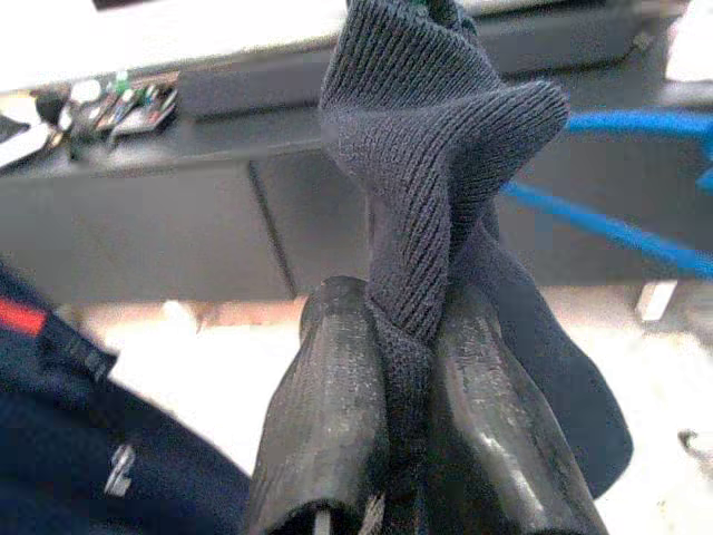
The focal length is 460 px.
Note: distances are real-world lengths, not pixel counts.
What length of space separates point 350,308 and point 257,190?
0.718m

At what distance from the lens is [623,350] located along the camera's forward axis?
0.950 metres

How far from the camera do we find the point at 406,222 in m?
0.069

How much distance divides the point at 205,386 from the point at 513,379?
1.146m

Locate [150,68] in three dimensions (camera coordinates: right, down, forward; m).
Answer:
(-0.430, -0.412, 0.921)

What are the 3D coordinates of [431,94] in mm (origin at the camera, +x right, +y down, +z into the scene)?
(13, -32, 82)

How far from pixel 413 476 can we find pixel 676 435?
3.187 ft

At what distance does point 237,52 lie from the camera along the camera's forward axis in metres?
0.860

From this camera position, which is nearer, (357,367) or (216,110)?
(357,367)

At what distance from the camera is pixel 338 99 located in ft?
0.290

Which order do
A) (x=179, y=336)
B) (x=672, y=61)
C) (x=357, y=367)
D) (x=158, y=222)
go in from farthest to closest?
(x=179, y=336)
(x=158, y=222)
(x=672, y=61)
(x=357, y=367)

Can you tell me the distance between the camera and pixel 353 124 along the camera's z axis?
0.269 feet

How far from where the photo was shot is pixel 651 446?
804 mm

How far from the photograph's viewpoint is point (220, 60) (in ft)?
2.750

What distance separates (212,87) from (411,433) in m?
0.870

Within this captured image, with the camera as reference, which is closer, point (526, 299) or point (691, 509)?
point (526, 299)

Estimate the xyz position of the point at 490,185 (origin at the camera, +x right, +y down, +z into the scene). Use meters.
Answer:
(0.023, -0.014, 0.079)

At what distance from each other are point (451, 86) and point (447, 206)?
2.7 centimetres

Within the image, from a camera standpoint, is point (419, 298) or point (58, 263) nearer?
point (419, 298)

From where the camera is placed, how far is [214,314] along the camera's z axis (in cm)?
128.1

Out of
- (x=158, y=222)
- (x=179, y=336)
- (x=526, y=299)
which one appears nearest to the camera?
(x=526, y=299)

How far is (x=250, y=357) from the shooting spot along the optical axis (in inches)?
44.88

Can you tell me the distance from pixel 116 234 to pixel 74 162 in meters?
0.148
